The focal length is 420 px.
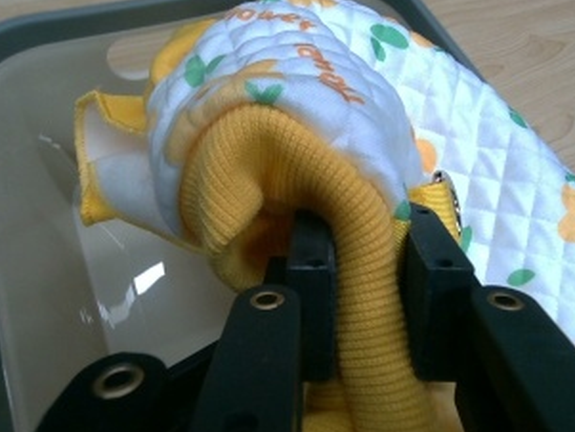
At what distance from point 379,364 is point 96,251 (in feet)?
0.575

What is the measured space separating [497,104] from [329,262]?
100mm

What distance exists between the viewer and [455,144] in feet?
0.433

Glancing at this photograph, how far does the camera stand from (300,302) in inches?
2.70

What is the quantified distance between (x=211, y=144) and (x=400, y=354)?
0.055m

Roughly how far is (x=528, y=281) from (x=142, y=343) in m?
0.164

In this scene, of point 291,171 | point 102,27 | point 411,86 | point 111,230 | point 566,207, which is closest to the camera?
point 291,171

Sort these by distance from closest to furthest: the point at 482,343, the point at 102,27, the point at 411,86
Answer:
the point at 482,343
the point at 411,86
the point at 102,27

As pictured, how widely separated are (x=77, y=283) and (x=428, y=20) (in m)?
0.200

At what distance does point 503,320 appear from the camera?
0.062 m

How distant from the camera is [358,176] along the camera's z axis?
8.1 cm

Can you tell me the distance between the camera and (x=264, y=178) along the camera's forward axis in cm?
8.6

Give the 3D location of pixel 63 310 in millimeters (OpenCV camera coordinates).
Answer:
(-88, 37, 171)

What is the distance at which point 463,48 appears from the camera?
0.301 m

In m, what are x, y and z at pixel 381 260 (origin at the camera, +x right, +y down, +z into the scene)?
(0.019, 0.009, 0.083)

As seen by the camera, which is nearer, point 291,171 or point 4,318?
point 291,171

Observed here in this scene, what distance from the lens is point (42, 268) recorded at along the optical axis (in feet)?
0.550

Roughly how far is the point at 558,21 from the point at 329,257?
36.9 cm

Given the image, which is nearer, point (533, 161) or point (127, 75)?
point (533, 161)

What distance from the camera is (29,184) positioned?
0.182m

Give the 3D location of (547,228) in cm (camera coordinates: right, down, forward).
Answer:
(7.4, 0.4, 11.2)

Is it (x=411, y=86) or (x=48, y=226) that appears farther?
(x=48, y=226)

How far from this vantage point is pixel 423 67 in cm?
14.0
